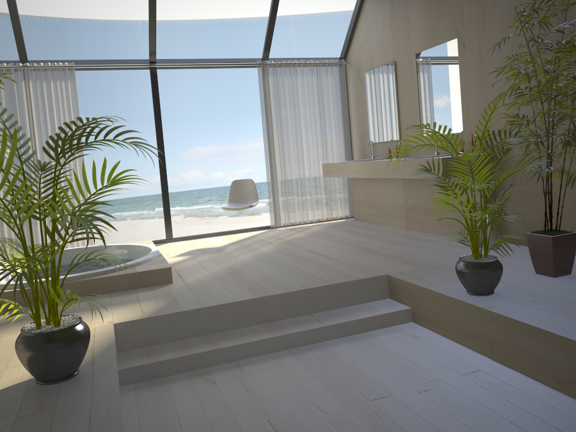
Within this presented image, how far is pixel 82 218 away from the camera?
1984 millimetres

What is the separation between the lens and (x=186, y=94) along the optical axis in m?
15.8

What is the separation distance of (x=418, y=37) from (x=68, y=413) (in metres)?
4.60

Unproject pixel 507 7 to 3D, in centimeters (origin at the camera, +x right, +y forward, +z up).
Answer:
(176, 394, 167)

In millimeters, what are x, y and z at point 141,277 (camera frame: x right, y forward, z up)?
(-1093, 3777, -459)

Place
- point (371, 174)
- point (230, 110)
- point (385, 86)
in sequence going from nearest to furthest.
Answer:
point (371, 174)
point (385, 86)
point (230, 110)

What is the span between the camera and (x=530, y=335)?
2.40 meters

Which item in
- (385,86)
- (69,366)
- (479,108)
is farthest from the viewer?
(385,86)

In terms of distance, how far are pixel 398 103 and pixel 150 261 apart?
3.19 meters

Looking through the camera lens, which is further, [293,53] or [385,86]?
[293,53]

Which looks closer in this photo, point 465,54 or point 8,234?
point 465,54

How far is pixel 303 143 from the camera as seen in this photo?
633cm

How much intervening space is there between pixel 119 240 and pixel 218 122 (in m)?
4.82

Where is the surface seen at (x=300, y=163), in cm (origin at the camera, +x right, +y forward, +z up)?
(16, 640, 67)

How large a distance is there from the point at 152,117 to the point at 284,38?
4.95 meters

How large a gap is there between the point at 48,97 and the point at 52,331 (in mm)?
3991

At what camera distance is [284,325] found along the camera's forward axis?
126 inches

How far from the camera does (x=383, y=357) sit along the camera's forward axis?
9.25 feet

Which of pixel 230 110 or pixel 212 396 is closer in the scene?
pixel 212 396

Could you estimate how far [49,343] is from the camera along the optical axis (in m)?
2.10

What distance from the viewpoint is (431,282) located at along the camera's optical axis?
10.7 feet

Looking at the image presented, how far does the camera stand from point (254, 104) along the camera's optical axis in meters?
16.2

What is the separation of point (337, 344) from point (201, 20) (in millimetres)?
14792
